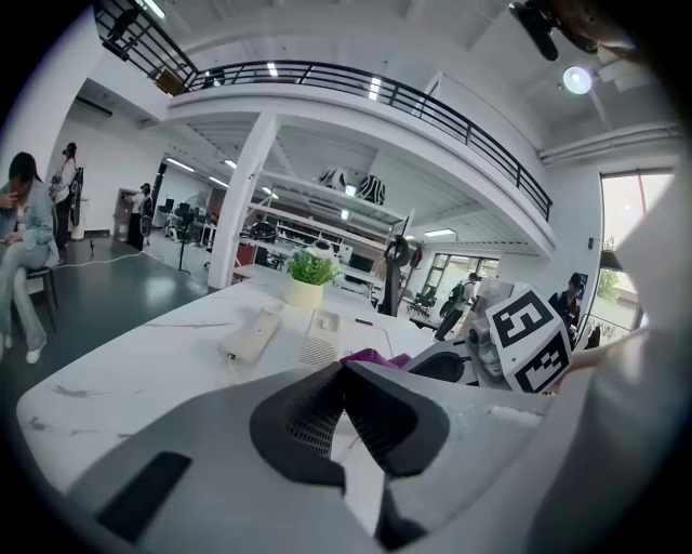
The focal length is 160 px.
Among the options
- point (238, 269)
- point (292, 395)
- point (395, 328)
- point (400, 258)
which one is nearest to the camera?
point (292, 395)

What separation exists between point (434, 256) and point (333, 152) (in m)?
4.002

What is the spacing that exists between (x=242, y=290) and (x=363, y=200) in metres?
1.698

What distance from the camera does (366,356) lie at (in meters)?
0.187

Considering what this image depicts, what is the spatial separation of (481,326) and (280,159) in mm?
4115

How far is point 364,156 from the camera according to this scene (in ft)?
7.775

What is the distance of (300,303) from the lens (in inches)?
19.07

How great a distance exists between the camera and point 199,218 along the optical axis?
3.656 meters

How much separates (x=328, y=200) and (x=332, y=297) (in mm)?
1363

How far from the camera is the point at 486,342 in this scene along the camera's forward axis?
0.436 feet

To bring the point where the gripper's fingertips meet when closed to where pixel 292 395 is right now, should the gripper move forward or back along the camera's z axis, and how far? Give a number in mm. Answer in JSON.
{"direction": "back", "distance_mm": 49}

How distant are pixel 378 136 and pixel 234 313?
2.199 meters

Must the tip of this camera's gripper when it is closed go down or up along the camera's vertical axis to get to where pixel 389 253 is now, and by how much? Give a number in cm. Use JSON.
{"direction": "up", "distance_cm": 20.9}

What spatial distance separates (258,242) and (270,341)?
6.115 feet

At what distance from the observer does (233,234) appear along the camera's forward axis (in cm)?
175.1

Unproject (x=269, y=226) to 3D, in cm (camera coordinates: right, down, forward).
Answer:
(-99.0, -69.4, 200.8)

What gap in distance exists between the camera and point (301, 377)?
0.080 m

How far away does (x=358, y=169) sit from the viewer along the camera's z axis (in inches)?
112.33

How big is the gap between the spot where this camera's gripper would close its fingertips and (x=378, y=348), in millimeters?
189

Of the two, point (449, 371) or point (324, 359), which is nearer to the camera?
point (449, 371)

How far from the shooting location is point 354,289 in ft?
9.045

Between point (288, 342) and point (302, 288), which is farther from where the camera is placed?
point (302, 288)

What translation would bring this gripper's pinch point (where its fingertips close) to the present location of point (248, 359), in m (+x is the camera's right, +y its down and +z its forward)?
(-0.136, 0.055, 0.077)

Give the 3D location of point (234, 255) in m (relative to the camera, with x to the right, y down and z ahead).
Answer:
(-1.447, -0.301, 1.901)

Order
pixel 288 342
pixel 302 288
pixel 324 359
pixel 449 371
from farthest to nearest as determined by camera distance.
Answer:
1. pixel 302 288
2. pixel 288 342
3. pixel 324 359
4. pixel 449 371

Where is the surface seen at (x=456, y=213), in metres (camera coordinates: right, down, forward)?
(2.287, -1.324, 2.804)

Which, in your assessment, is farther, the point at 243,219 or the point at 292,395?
the point at 243,219
